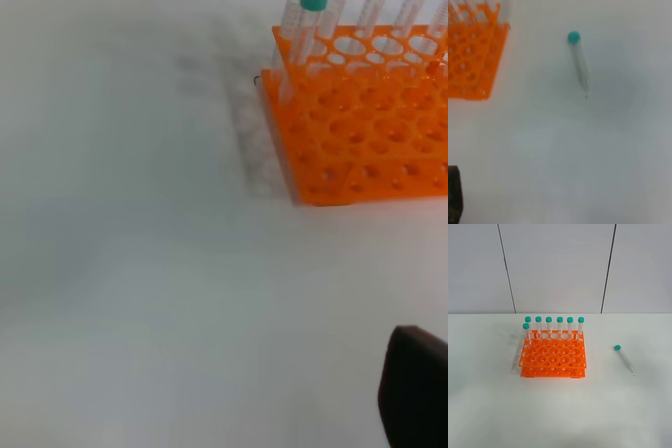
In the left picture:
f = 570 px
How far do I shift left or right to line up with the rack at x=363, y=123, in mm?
right: 177 millimeters

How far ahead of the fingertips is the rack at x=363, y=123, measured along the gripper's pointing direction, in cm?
37.5 centimeters

